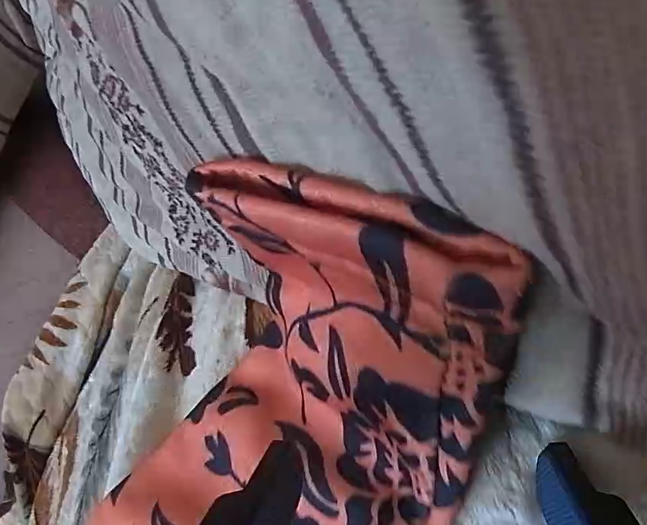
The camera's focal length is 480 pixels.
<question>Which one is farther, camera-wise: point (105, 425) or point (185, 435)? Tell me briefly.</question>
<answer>Point (105, 425), I'd say.</answer>
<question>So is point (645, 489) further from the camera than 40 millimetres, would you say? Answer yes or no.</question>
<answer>Yes.</answer>
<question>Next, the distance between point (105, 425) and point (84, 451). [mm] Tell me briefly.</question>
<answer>Straight line: 48 millimetres.</answer>
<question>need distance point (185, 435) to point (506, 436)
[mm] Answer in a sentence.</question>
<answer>It's about 141 millimetres.</answer>
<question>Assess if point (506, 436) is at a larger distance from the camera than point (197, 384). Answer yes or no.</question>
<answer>No.</answer>
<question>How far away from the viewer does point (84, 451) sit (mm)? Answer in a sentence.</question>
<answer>The depth is 306 millimetres.</answer>
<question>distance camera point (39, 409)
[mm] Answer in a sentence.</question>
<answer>I'd say 386 millimetres.</answer>
